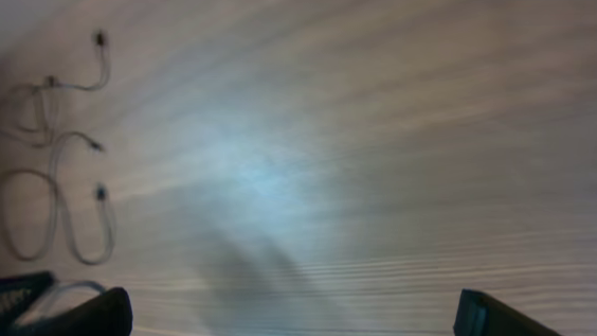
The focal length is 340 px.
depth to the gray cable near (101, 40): 58.9 cm
